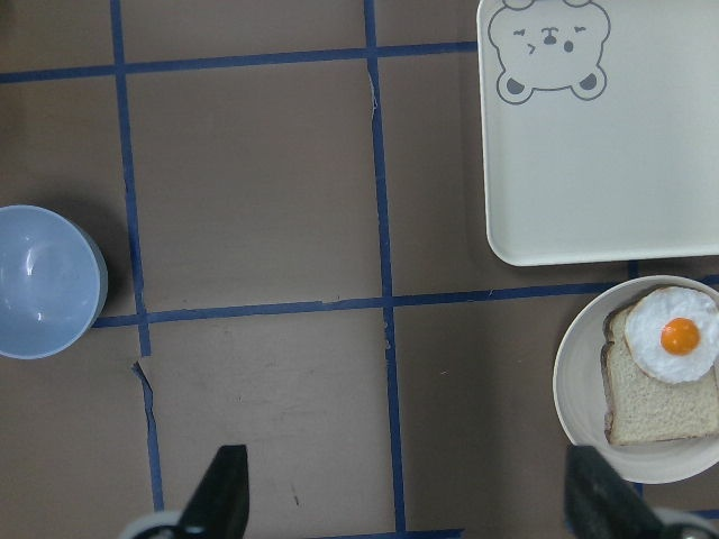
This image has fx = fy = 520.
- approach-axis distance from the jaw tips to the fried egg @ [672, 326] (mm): 320
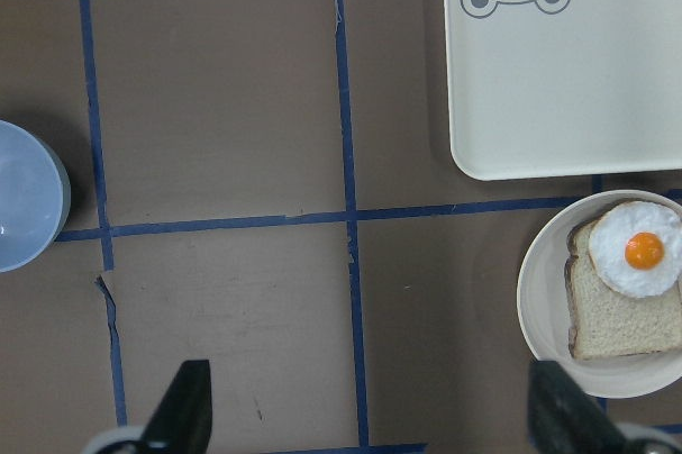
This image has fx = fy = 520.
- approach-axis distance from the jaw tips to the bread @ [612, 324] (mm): 324
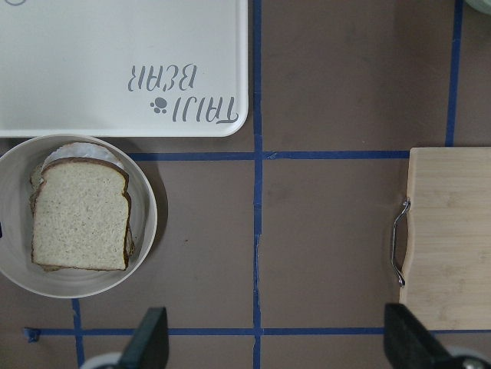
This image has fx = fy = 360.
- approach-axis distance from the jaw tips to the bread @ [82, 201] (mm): 251
